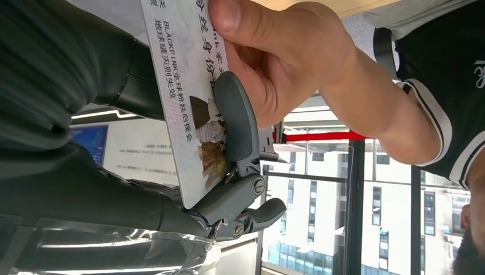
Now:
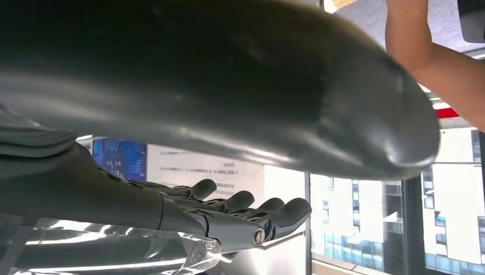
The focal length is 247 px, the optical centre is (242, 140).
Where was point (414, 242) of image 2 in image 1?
[360, 256]
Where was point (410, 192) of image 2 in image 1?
[359, 209]
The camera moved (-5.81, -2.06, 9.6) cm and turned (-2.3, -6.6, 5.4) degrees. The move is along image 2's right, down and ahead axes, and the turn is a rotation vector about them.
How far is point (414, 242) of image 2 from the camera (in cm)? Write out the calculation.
Match in image 1: (360, 256)
Lens distortion: small
Corrected for the turn = (360, 256) rotated by (2.3, 6.6, -5.4) degrees = (405, 238)
Shift in x = 405 - 414 = -9 px, too small to triangulate
Depth by eye ~ 291.5 cm
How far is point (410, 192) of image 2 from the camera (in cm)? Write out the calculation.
Match in image 1: (359, 209)
Lens distortion: small
Corrected for the turn = (359, 209) rotated by (2.3, 6.6, -5.4) degrees = (401, 189)
Shift in x = 401 - 410 = -9 px, too small to triangulate
Depth by eye ~ 298.5 cm
